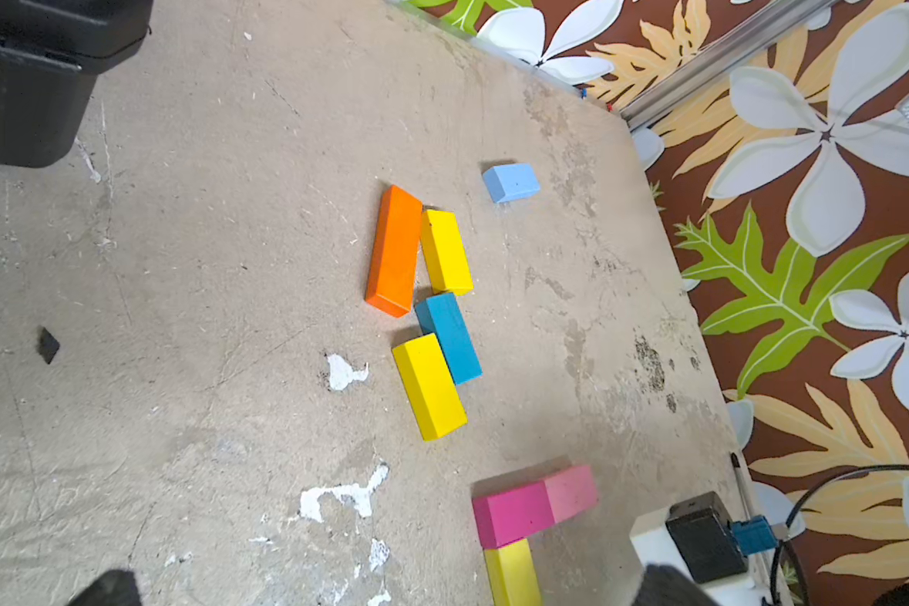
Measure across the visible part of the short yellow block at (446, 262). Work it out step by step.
Real size ≈ 6.1 cm
Edge pixels: (433, 210), (454, 293)
Size in pixels = √((454 − 433)² + (293 − 210)²) = 86 px
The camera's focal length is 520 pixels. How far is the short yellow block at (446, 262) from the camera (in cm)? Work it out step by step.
Distance = focal length × real size ÷ size in pixels = 520 × 6.1 ÷ 86 = 36.9 cm
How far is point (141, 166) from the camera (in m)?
0.281
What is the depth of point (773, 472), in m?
0.659
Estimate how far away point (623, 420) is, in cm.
48.5
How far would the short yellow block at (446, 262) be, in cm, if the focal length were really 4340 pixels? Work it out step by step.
Distance = focal length × real size ÷ size in pixels = 4340 × 6.1 ÷ 86 = 307.8 cm
